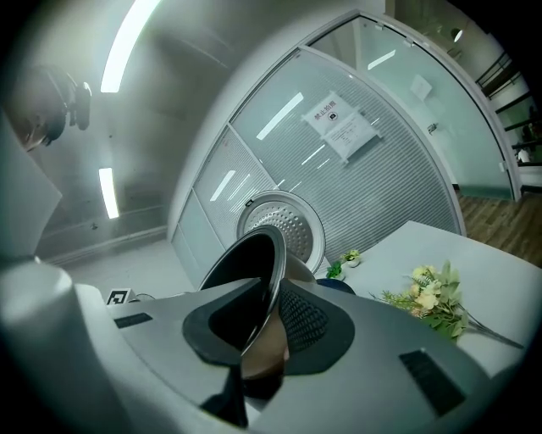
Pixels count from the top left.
Q1. Pixel (x=334, y=149) is how far from pixel (x=225, y=112), in m? Answer in a sentence.
A1. The vector from pixel (x=225, y=112) to pixel (x=334, y=149) has a length of 1.24 meters.

Q2. Compare the depth of pixel (x=210, y=125) and pixel (x=253, y=142). Which is farther? Answer in a sentence.
A2. Comparing how far pixel (x=210, y=125) and pixel (x=253, y=142) are from the camera, the farther is pixel (x=210, y=125).

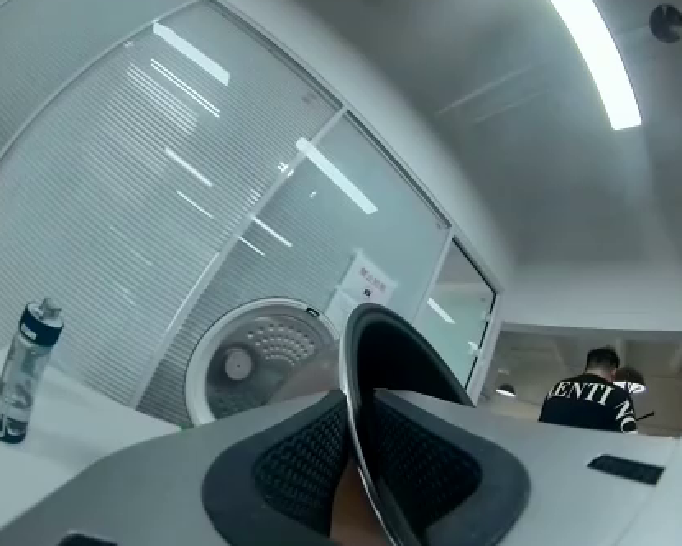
Q3. Pixel (x=544, y=380) is how far from pixel (x=437, y=96), in m? Answer in a sentence.
A3. The vector from pixel (x=437, y=96) to pixel (x=544, y=380) has a length of 5.14 meters.

Q4. Compare the depth of pixel (x=544, y=380) and pixel (x=132, y=262). Which is farther? Answer in a sentence.
A4. Comparing how far pixel (x=544, y=380) and pixel (x=132, y=262) are from the camera, the farther is pixel (x=544, y=380).

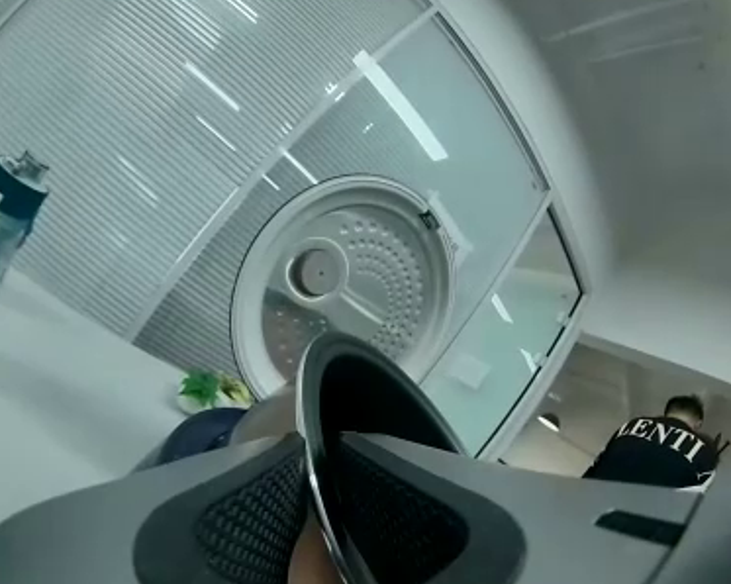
Q5. Pixel (x=412, y=263) is how far from pixel (x=300, y=128), in m? Answer in a sentence.
A5. The vector from pixel (x=300, y=128) to pixel (x=412, y=263) has a length of 0.76 meters.

Q6. Compare the depth of pixel (x=516, y=322) and pixel (x=412, y=263). Which is farther? Answer in a sentence.
A6. Comparing how far pixel (x=516, y=322) and pixel (x=412, y=263) are from the camera, the farther is pixel (x=516, y=322).

